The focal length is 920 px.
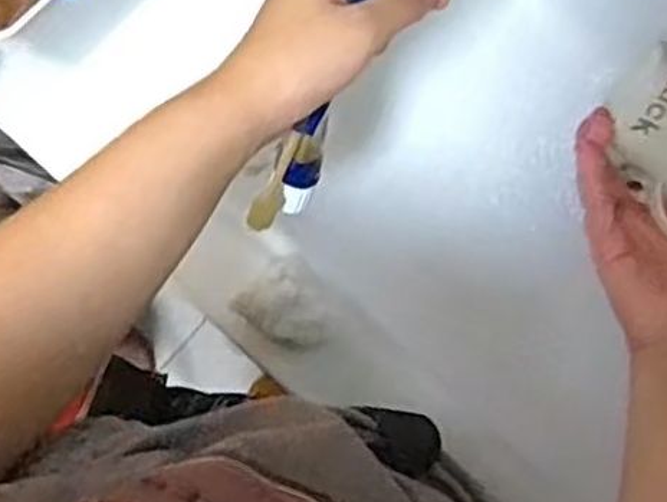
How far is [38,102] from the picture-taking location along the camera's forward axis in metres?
0.63

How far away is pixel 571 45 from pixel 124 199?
0.42m

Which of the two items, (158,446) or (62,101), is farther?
(62,101)

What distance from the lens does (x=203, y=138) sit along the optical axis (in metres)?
0.40

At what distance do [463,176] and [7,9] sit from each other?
1.203 ft

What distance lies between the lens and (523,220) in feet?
2.34

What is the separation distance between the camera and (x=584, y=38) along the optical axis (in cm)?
68.2

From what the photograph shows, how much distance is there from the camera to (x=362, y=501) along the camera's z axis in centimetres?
37.9

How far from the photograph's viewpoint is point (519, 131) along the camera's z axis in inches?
27.96

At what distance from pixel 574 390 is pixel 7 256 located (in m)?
0.44

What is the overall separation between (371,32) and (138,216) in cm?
13.3

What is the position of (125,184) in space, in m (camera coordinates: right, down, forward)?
(-0.086, -0.028, 0.389)

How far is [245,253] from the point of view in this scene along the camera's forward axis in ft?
1.91

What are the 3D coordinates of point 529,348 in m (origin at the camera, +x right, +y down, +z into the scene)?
(0.147, 0.071, 0.702)

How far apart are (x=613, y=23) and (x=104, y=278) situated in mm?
454

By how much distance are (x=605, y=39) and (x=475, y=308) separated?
0.23 metres

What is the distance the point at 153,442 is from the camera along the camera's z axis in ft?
1.25

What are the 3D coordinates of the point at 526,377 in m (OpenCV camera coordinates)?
(0.144, 0.092, 0.701)

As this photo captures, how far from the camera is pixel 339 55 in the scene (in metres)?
0.42
